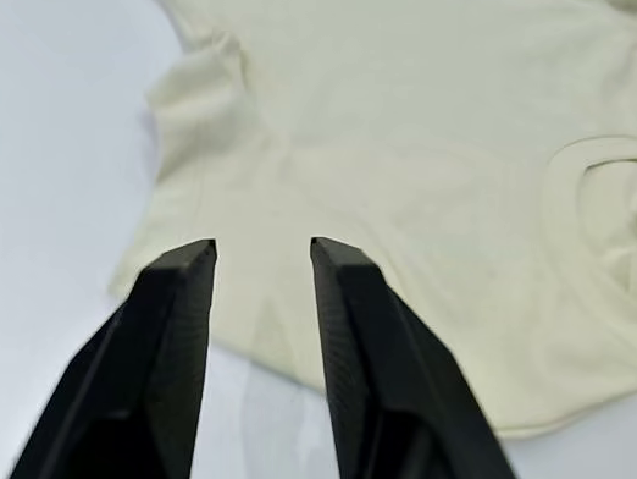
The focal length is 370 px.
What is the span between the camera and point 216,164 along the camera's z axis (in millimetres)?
202

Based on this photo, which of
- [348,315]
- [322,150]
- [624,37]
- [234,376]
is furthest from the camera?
[624,37]

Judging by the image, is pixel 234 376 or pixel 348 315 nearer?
pixel 348 315

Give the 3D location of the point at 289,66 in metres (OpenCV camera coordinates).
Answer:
(-0.019, -0.114, 0.245)

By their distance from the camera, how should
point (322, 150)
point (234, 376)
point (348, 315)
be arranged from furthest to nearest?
point (322, 150)
point (234, 376)
point (348, 315)

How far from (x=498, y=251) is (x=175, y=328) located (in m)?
0.20

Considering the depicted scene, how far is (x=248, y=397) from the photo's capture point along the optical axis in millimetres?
155

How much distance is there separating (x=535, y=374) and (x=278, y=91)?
0.21 m

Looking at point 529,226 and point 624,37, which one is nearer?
point 529,226

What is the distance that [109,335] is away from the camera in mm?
60

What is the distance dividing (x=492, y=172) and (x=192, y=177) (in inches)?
7.17

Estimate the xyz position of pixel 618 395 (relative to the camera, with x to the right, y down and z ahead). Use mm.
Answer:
(143, 75, 187)

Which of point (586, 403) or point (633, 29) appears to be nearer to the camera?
point (586, 403)

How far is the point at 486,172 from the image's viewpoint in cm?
23.9

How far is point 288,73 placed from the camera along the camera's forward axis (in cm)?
24.2

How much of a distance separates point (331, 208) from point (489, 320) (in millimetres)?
101

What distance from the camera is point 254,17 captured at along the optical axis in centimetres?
25.6

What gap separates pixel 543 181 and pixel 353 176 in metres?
0.12

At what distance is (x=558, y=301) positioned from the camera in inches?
8.05

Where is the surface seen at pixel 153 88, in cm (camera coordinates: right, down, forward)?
(-9.3, -8.4, 20.2)

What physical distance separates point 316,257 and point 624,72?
33.7 centimetres

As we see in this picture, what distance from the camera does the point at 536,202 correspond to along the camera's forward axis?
235 mm

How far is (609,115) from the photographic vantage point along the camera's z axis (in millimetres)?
276
